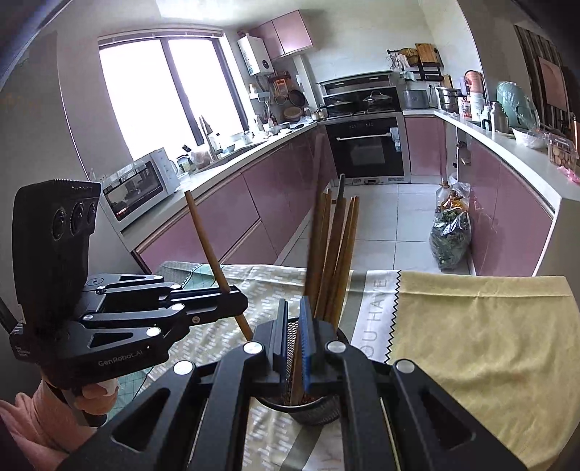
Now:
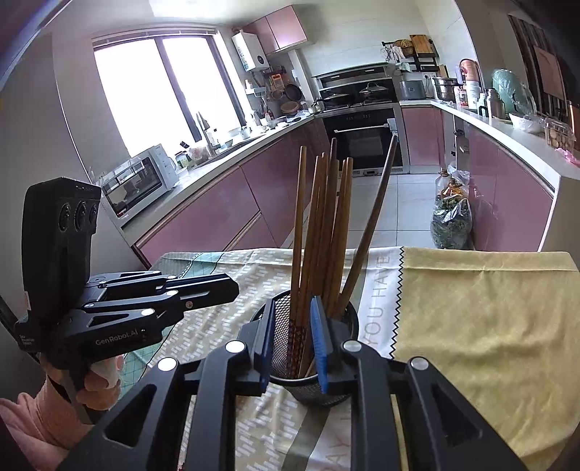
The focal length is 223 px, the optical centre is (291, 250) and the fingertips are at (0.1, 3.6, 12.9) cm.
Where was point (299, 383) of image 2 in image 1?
[294, 409]
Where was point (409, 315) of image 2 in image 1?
[402, 340]
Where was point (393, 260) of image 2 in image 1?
[389, 284]
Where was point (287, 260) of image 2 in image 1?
[286, 279]
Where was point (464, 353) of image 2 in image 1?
[452, 378]
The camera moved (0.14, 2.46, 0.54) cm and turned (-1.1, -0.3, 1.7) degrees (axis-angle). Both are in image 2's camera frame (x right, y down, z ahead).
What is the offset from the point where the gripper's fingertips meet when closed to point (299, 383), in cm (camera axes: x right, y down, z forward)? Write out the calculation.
Match in image 1: (294, 409)
Lens distortion: too large to triangulate
Estimated depth ≈ 12.7 cm
Right of the camera ≈ 0.5 cm
Down from the camera ≈ 8.7 cm
Offset = (right, down, depth) − fingertips = (0.5, 8.7, 12.7) − (0.1, 3.6, 12.9) = (0.4, 5.1, -0.2) cm
Between the fingers? no
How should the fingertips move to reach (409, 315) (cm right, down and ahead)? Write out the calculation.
Match in image 1: (402, 340)
Lens distortion: too large to triangulate
Estimated depth ≈ 23.1 cm
Right of the camera ≈ 13.9 cm
Down from the camera ≈ 7.7 cm
Offset = (right, down, depth) − fingertips = (13.9, 7.7, 23.1) − (0.1, 3.6, 12.9) = (13.8, 4.1, 10.2) cm
Between the fingers? no
